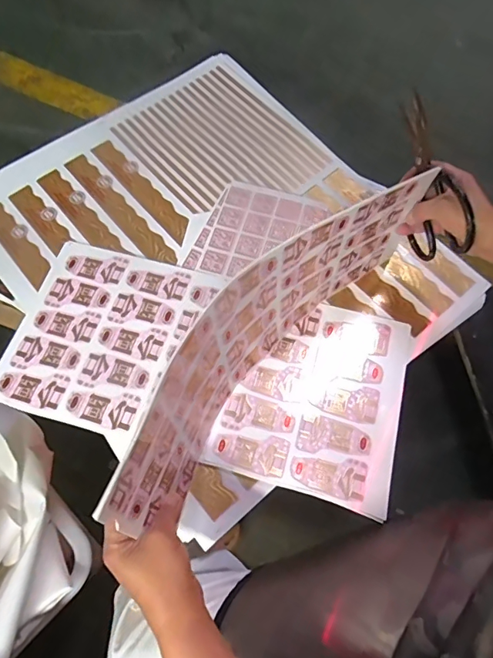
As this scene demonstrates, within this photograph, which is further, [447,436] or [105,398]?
[447,436]

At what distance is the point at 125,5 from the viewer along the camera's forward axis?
5.843ft

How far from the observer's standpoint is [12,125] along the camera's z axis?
4.565ft

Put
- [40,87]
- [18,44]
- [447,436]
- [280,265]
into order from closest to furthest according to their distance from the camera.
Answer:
[280,265] → [447,436] → [40,87] → [18,44]

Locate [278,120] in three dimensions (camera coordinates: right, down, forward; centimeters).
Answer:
(5.3, -34.7, 75.5)

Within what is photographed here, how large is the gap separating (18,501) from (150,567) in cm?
37.9

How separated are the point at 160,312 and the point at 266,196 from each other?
24.3 cm

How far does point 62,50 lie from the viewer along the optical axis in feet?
5.457

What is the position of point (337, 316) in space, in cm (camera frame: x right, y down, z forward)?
(12.3, -1.7, 61.4)

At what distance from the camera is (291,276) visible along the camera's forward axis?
49.9cm

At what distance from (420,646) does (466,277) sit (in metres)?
0.466

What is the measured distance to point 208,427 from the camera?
1.814ft

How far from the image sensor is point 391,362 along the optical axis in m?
0.586

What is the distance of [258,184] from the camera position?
2.314 feet

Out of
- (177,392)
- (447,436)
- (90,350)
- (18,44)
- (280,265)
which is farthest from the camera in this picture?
(18,44)

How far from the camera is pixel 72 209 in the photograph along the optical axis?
0.680 m

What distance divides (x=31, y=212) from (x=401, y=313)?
556mm

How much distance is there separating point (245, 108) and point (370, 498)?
25.18 inches

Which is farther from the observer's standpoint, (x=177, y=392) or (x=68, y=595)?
(x=68, y=595)

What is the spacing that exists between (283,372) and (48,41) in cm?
171.2

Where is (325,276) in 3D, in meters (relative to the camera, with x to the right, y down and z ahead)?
(0.097, -0.065, 0.557)

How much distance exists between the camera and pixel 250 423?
0.546 metres

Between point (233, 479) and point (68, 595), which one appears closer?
point (233, 479)
